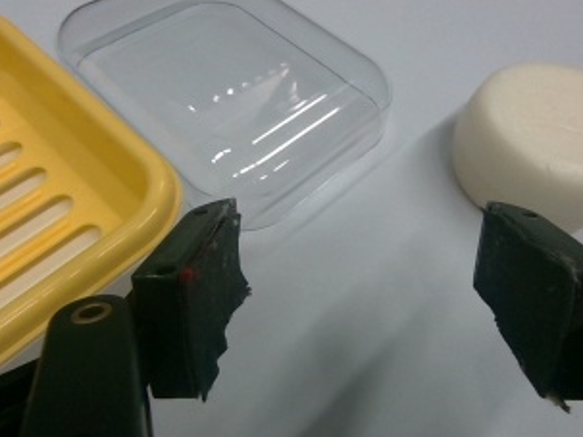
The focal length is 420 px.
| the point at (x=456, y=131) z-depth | 16 centimeters |
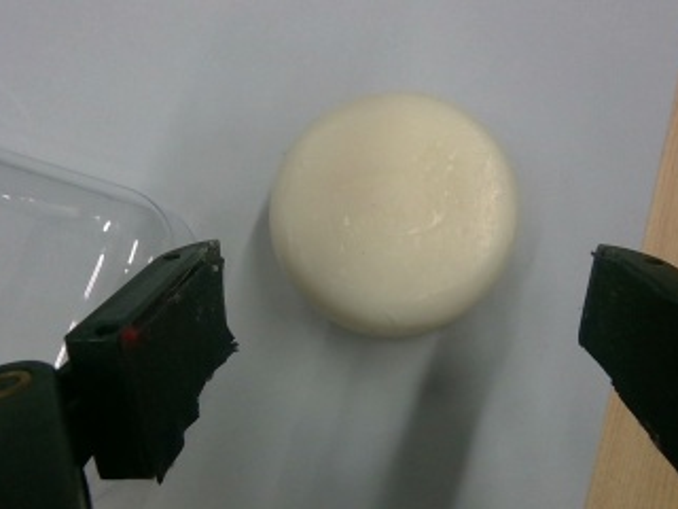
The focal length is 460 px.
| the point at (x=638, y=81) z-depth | 15 centimeters |
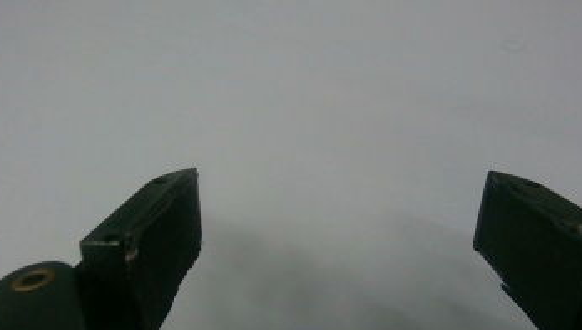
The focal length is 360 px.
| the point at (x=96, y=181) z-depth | 18 centimeters |
